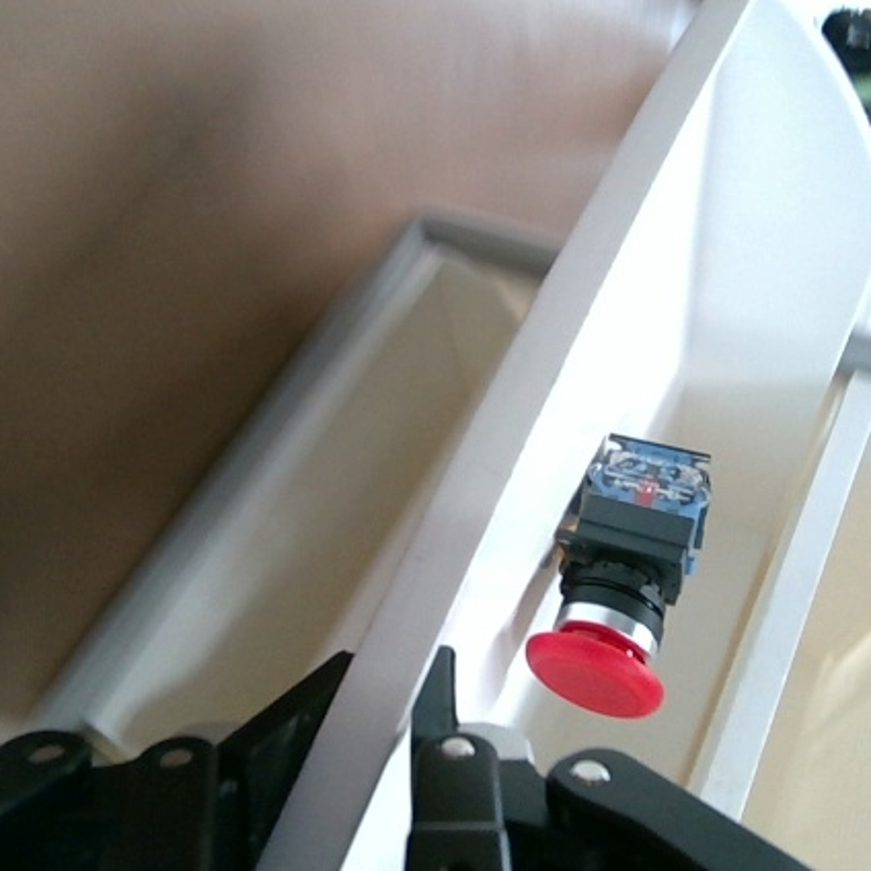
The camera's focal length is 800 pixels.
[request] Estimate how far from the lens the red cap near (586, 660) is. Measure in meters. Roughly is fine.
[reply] 0.20
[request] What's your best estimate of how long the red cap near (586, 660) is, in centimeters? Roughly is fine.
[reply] 4
